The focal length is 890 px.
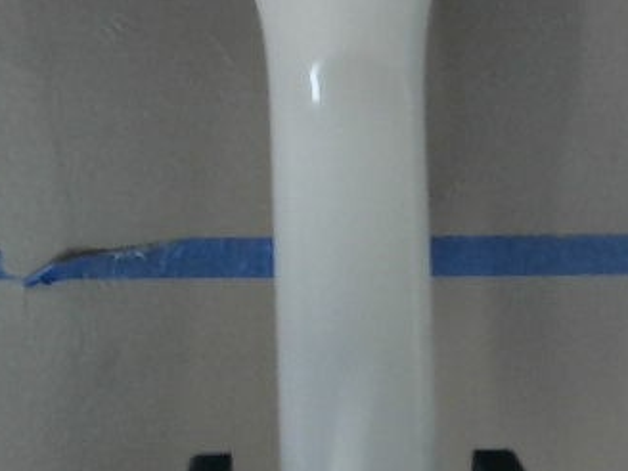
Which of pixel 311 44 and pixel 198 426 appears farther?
pixel 198 426

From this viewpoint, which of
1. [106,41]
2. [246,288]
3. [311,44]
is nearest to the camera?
[311,44]

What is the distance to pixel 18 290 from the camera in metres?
0.198

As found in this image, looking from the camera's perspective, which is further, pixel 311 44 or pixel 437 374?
pixel 437 374

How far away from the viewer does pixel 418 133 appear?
134 mm

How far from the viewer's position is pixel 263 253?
19.7 cm

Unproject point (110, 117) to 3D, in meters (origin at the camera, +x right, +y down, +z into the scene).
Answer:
(-0.043, -0.025, 0.184)

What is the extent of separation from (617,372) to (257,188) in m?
0.095

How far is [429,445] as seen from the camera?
0.447ft

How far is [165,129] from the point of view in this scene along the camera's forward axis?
18.5 cm

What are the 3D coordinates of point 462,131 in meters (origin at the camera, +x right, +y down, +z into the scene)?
(0.031, -0.022, 0.187)

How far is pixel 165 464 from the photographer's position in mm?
217

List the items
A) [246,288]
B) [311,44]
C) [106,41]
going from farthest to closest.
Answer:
1. [246,288]
2. [106,41]
3. [311,44]

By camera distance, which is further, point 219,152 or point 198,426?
point 198,426

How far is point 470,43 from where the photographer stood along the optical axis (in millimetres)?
180

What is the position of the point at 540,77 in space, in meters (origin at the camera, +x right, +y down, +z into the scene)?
(0.047, -0.033, 0.184)

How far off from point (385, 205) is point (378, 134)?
0.011 m

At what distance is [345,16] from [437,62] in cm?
5.8

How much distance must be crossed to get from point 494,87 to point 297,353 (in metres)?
0.079

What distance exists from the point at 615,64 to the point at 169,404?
0.125 metres

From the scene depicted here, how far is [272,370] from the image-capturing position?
208 mm

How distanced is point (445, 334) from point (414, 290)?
7.4cm

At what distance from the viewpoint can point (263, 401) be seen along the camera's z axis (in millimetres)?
211
